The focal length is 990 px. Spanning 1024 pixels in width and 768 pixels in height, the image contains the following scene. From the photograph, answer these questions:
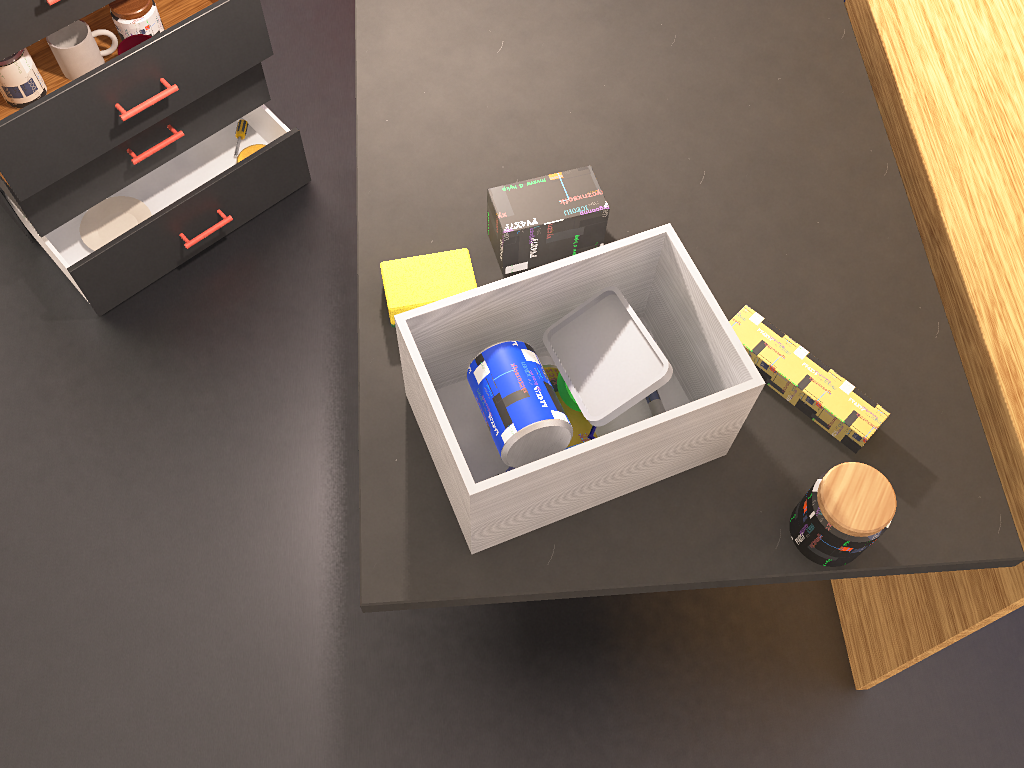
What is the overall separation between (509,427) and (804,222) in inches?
21.14

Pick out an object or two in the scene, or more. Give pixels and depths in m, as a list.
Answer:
- can [518,403]: 0.932 m
- sponge [425,279]: 1.133 m

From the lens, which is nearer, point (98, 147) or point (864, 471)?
point (864, 471)

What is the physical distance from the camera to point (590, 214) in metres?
1.131

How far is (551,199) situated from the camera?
3.728 ft

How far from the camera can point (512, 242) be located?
1.133 meters

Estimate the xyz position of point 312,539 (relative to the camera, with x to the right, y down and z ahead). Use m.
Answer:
(-0.357, 0.278, 1.769)

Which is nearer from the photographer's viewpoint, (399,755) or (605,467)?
(605,467)

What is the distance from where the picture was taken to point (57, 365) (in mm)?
1916

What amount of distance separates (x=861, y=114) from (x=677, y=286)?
48.3 cm

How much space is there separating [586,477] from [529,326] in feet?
0.639

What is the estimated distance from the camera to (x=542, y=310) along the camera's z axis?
1050 millimetres

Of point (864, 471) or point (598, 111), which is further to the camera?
point (598, 111)

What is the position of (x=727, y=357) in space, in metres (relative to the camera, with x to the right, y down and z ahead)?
(0.212, -0.026, 0.975)

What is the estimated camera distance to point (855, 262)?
1.208 metres

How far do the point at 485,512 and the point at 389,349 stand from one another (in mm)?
284

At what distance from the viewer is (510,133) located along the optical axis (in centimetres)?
128.8

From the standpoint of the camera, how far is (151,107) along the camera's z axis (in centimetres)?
172.8
